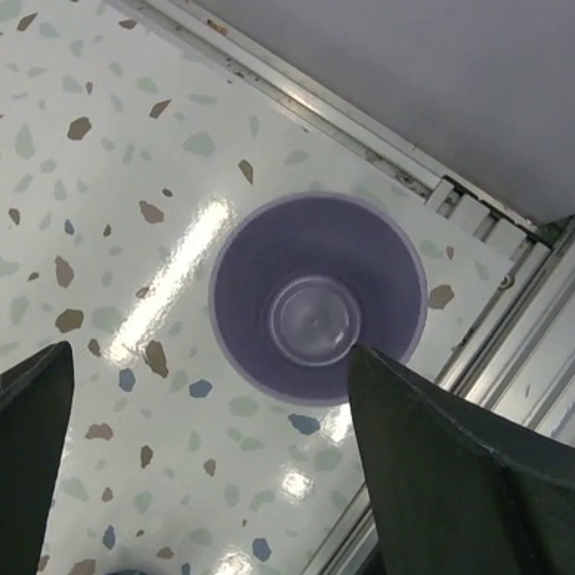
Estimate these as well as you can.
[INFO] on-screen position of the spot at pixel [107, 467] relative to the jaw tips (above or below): below
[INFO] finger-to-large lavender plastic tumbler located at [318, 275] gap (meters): 0.232
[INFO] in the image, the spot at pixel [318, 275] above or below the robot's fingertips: above
